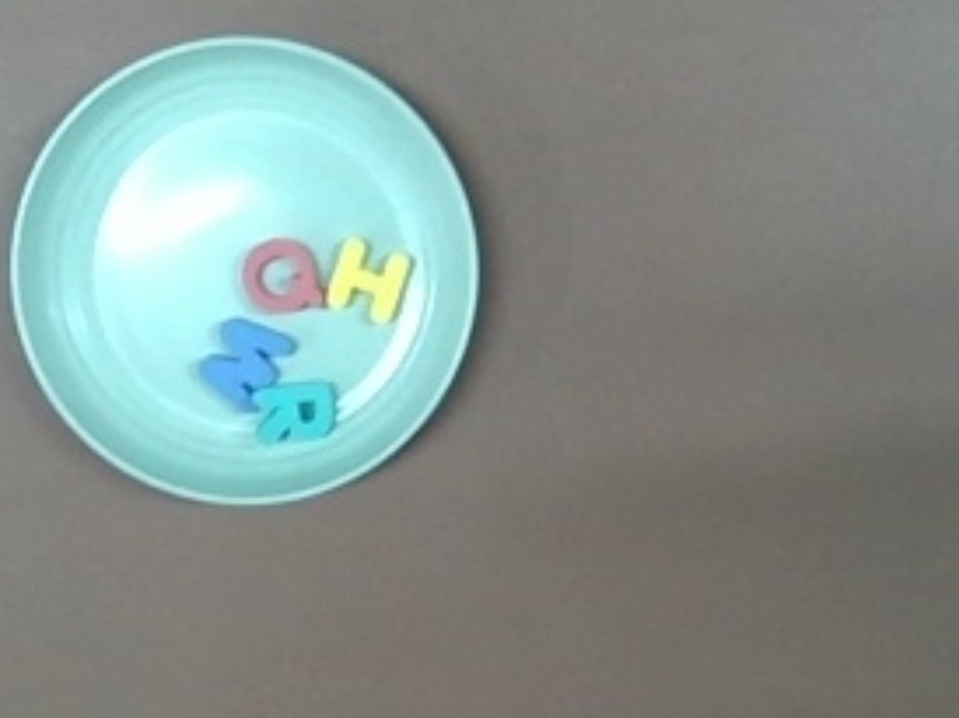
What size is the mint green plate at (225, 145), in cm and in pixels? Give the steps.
True span ≈ 19.9 cm
Edge pixels: (12, 271), (477, 271)
Span in the image = 477 − 12 = 465 px
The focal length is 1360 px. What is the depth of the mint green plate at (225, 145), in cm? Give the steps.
Depth = focal length × true span ÷ span in the image = 1360 × 19.9 ÷ 465 = 58.2 cm
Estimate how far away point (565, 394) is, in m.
0.611
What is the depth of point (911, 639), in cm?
62.3
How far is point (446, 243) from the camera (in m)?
0.590
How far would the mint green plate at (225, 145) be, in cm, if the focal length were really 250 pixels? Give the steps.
Depth = focal length × true span ÷ span in the image = 250 × 19.9 ÷ 465 = 10.7 cm
